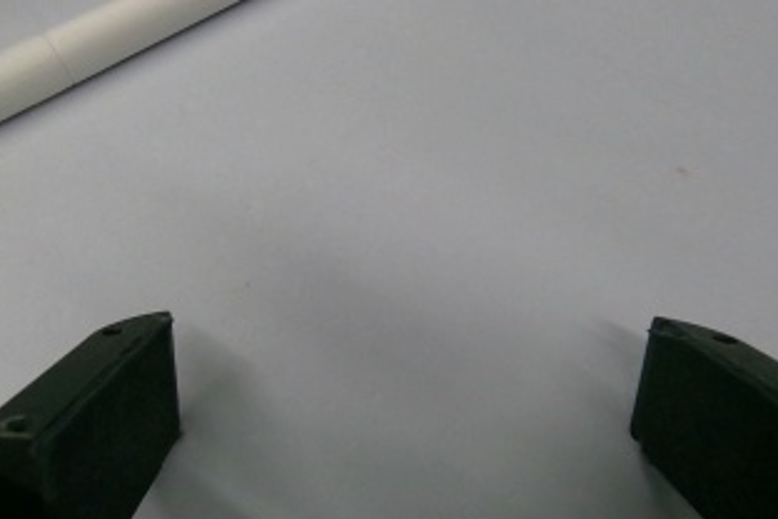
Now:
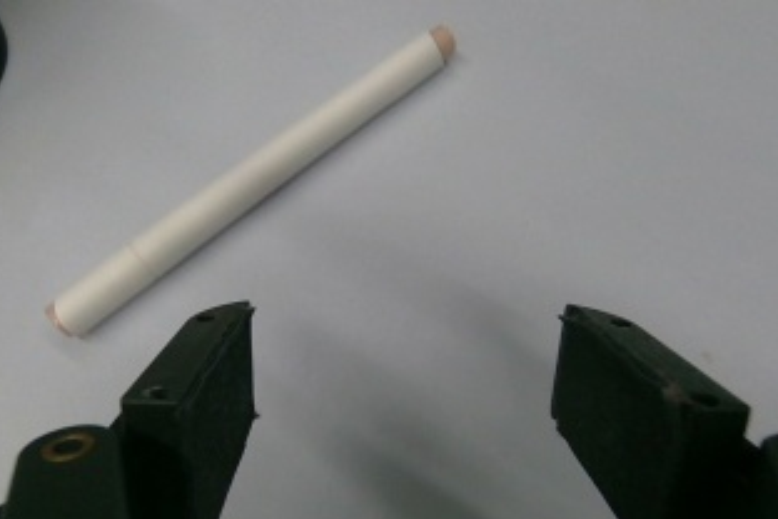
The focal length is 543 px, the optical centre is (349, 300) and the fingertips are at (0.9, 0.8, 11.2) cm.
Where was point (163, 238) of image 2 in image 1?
[84, 34]
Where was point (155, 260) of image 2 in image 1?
[77, 60]
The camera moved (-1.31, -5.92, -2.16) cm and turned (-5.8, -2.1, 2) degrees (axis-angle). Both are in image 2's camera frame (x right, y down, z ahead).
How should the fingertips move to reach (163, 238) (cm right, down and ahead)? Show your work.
Match in image 1: (84, 34)
Lens distortion: small
Without the rotation = (84, 34) rotated by (5.8, 2.1, -2) degrees = (84, -23)
Shift in y = -23 - 238 = -261 px
Pixels from centre = -23 - 300 = -323 px
Depth = (focal length × move down - pixels from centre × move ahead) / shift = (543 × (-5.92) - (-323) × (-2.16)) / (-261) = (-3214.56 - 697.68) / (-261) = -3912.24 / (-261) = 15.0 cm
Right of the camera = (x - centre x) × depth / focal length = (163 - 349) × 15.0 / 543 = -5.1 cm
Down from the camera = (y - centre y) × depth / focal length = (238 - 300) × 15.0 / 543 = -1.7 cm
Offset = (right, down, depth) - fingertips = (-5.1, -1.7, 15.0) - (0.9, 0.8, 11.2) = (-6.0, -2.5, 3.8) cm
Between the fingers? no
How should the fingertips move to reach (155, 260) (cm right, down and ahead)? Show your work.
Match in image 1: (77, 60)
Lens distortion: small
Without the rotation = (77, 60) rotated by (5.8, 2.1, -2) degrees = (79, 6)
Shift in y = 6 - 260 = -254 px
Pixels from centre = 6 - 300 = -294 px
Depth = (focal length × move down - pixels from centre × move ahead) / shift = (543 × (-5.92) - (-294) × (-2.16)) / (-254) = (-3214.56 - 635.04) / (-254) = -3849.6 / (-254) = 15.2 cm
Right of the camera = (x - centre x) × depth / focal length = (155 - 349) × 15.2 / 543 = -5.4 cm
Down from the camera = (y - centre y) × depth / focal length = (260 - 300) × 15.2 / 543 = -1.1 cm
Offset = (right, down, depth) - fingertips = (-5.4, -1.1, 15.2) - (0.9, 0.8, 11.2) = (-6.3, -1.9, 4.0) cm
Between the fingers? no
